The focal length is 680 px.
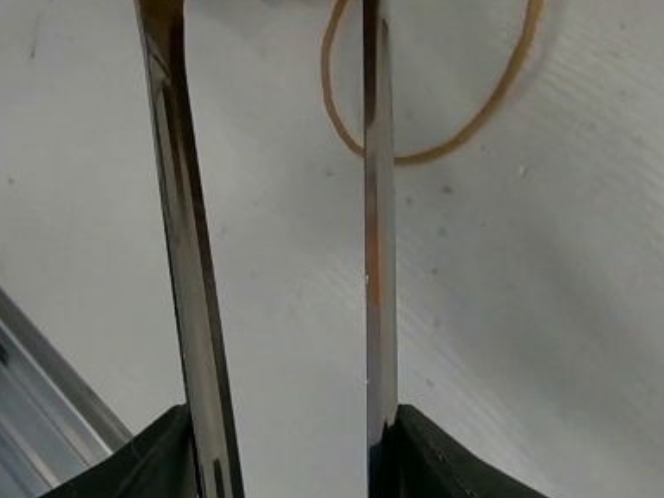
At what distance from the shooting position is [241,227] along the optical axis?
1.004ft

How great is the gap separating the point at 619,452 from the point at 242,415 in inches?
6.18

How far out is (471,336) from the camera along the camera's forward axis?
264 millimetres

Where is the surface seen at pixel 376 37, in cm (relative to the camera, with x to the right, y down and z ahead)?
(1.7, -8.3, 27.8)

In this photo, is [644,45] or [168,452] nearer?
[168,452]

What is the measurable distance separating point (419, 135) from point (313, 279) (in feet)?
0.240

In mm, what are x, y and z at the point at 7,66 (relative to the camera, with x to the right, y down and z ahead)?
(-175, -98, 366)

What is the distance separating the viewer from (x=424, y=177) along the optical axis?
0.894 feet

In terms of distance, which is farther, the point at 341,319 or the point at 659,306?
the point at 341,319

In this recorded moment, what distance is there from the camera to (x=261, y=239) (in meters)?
0.302

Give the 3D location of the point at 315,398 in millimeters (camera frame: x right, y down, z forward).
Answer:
(-7, 65, 291)

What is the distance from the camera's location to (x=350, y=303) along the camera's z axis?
0.934 feet

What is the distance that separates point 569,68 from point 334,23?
96 millimetres

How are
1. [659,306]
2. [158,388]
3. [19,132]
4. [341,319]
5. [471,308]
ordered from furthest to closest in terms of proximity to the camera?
1. [19,132]
2. [158,388]
3. [341,319]
4. [471,308]
5. [659,306]

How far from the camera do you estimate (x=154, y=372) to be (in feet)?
1.068

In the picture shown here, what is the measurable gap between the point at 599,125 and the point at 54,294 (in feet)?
0.889

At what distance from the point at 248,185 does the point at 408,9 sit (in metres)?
0.098

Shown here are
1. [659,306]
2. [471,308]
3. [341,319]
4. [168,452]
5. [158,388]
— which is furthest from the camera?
[158,388]

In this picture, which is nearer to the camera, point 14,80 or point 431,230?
point 431,230

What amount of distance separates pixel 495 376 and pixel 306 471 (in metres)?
0.094

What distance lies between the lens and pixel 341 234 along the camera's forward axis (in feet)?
0.940

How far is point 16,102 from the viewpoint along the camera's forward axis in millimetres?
363

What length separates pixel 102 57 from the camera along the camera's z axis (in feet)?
1.112
